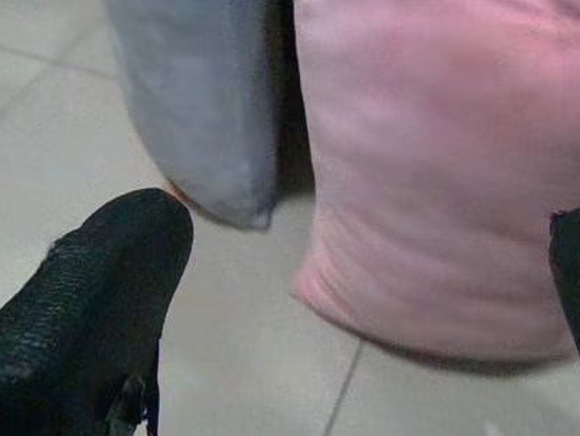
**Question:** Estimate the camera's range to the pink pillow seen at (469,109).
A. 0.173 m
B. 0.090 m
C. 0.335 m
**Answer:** C. 0.335 m

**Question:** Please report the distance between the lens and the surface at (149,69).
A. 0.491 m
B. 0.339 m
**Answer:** A. 0.491 m

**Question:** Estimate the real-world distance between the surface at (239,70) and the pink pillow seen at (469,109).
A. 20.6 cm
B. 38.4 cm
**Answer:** A. 20.6 cm

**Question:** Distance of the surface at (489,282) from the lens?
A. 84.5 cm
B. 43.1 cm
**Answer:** B. 43.1 cm

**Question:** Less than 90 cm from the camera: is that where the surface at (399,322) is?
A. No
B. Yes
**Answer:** B. Yes

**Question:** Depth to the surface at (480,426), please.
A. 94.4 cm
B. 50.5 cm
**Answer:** B. 50.5 cm

